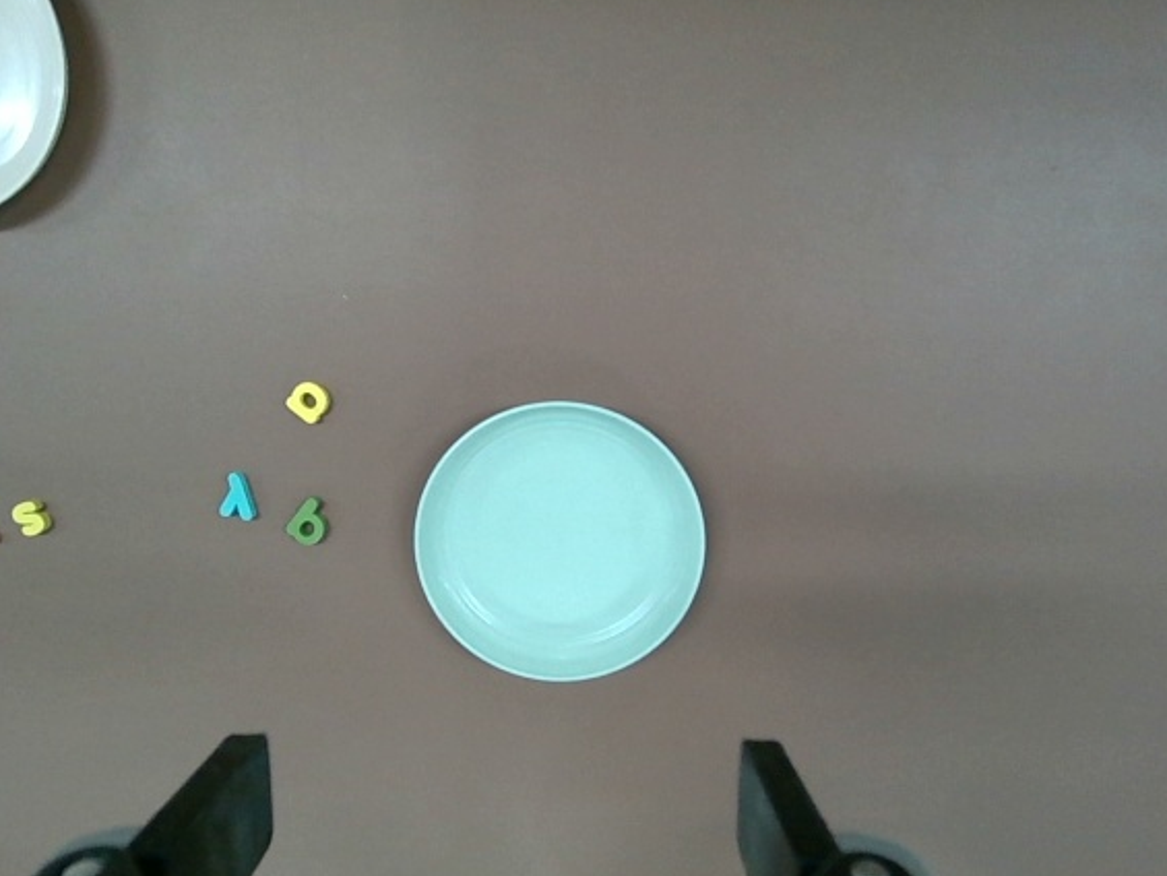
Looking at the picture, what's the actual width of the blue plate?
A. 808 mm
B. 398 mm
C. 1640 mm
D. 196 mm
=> D.
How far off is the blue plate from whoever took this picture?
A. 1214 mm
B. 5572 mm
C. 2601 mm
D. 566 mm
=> D.
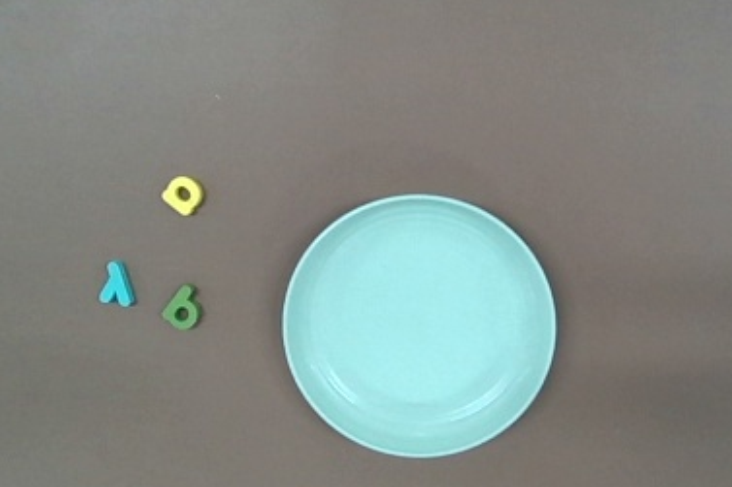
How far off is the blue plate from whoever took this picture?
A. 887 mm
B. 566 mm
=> B.
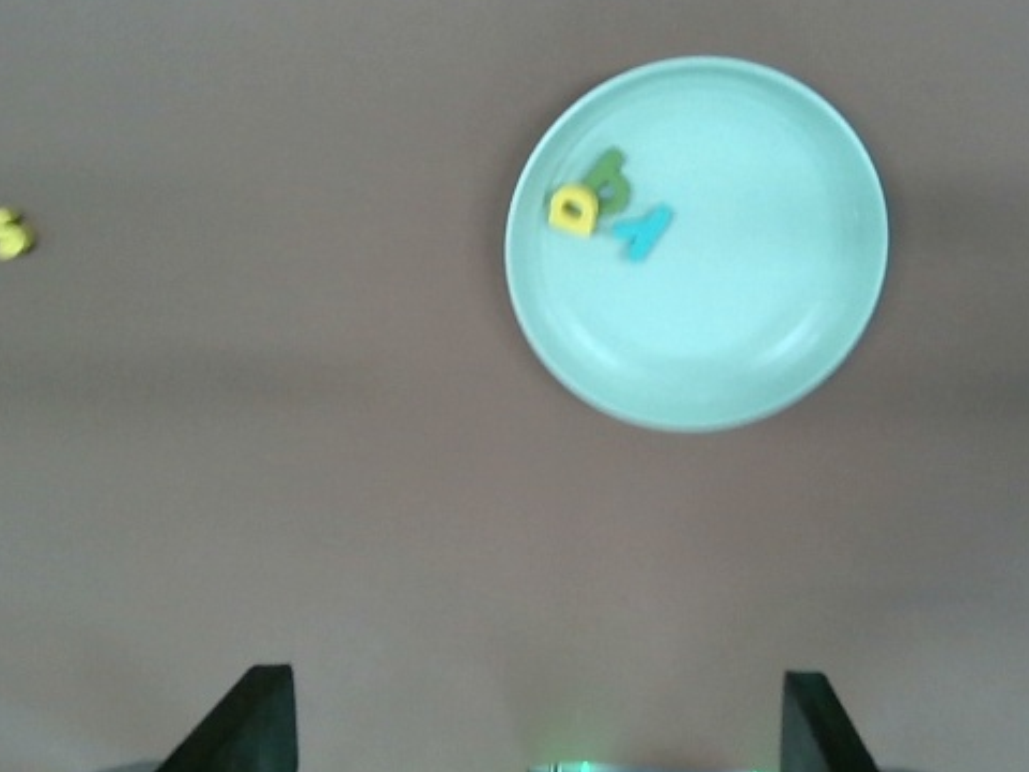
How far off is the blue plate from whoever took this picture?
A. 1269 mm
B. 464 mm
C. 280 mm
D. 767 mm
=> B.
